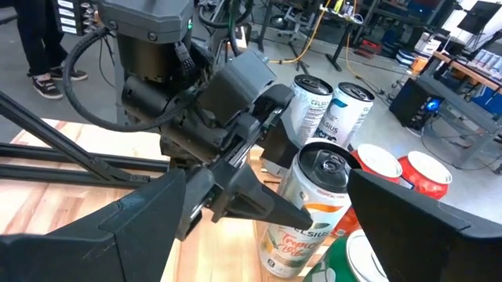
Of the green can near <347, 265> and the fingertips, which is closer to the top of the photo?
The fingertips are nearer the top of the photo than the green can near <347, 265>.
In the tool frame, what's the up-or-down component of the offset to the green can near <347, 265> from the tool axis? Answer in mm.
It's 96 mm down.
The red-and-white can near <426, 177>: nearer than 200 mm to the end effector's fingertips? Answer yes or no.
no
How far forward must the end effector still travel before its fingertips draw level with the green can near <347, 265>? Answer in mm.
About 45 mm.
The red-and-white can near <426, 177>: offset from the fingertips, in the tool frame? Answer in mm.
Move the gripper 197 mm right, 91 mm down and 167 mm forward.
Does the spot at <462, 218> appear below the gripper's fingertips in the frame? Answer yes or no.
Yes.
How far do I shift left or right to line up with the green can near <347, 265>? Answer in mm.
Approximately 61 mm right.
